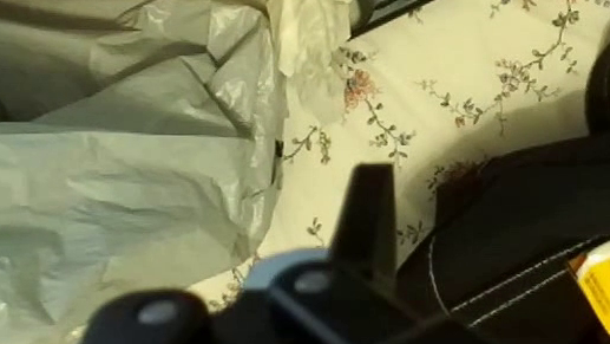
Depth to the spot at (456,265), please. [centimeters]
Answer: Maybe 57.4 cm.
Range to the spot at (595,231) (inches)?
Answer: That's 21.7 in.
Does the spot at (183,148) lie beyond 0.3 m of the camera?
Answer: Yes
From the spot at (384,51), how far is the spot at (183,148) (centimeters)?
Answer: It's about 18.4 cm.
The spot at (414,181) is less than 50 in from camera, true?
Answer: Yes
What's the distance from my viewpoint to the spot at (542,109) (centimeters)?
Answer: That's 66.9 cm.
